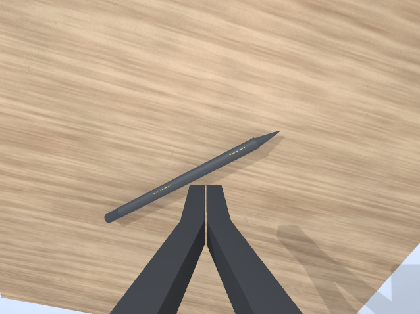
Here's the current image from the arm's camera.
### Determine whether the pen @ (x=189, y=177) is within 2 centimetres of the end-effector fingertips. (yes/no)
no

